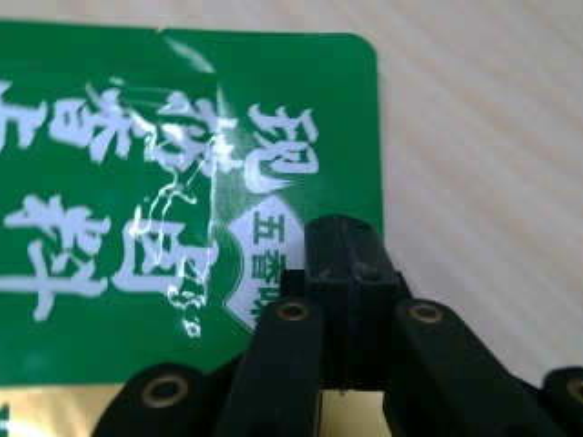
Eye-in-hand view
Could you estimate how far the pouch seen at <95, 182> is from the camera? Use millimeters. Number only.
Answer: 117
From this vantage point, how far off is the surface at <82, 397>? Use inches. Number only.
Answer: 3.5
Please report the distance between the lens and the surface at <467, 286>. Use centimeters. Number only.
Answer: 11.9
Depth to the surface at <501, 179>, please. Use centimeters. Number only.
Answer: 13.2
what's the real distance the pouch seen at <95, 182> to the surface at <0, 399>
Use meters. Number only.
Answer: 0.060
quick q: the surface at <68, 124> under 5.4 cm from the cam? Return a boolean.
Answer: false
